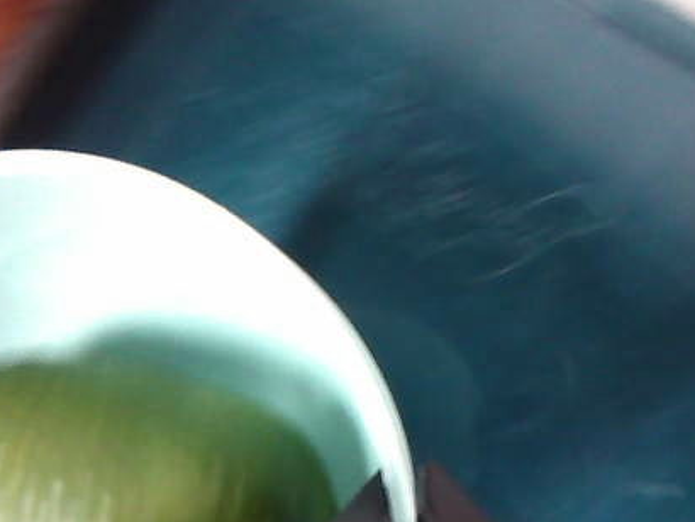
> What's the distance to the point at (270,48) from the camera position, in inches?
around 9.8 inches
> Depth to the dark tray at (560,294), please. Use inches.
around 8.7 inches
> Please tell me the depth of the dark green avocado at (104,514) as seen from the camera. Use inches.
around 4.6 inches
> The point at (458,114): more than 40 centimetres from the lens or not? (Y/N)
N
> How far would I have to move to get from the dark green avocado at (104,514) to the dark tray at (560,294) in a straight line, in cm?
around 14.6 centimetres
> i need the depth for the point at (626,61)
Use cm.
around 22.6 centimetres
